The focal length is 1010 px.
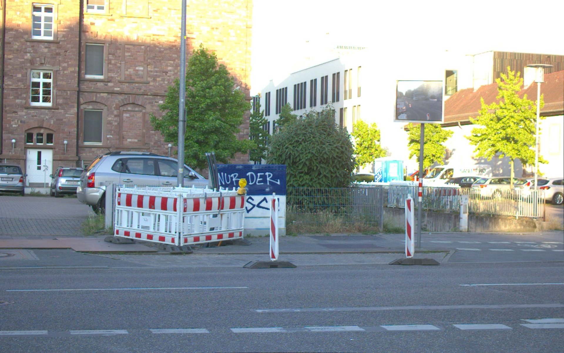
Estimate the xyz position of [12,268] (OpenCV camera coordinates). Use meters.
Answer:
(-4.24, 1.50, 15.95)

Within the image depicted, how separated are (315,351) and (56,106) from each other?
51021mm

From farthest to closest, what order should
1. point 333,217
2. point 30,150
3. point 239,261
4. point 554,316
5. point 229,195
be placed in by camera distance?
point 30,150, point 333,217, point 229,195, point 239,261, point 554,316

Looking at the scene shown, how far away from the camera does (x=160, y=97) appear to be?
59233mm

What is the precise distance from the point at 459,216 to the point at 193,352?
27438 millimetres

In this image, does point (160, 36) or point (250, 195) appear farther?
point (160, 36)

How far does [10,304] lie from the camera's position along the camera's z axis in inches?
409

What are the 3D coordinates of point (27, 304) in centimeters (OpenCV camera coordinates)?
(-262, 135, 1045)

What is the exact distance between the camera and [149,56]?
5903 cm

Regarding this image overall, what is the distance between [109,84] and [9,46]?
5.94m

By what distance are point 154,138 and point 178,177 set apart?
33742mm

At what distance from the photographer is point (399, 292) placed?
12548 mm

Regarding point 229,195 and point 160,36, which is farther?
point 160,36

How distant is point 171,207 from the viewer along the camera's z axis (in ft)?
63.5

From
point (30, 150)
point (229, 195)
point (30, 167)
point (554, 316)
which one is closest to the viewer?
point (554, 316)

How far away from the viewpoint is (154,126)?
59.3m

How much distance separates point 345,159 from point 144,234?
23.4 ft

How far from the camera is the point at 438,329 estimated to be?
928 cm

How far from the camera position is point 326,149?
992 inches

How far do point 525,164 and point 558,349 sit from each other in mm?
62173

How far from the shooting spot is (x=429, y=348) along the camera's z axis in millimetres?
8295

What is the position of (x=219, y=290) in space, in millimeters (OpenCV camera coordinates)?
(-760, 1449, 12553)

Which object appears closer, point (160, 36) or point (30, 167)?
point (30, 167)
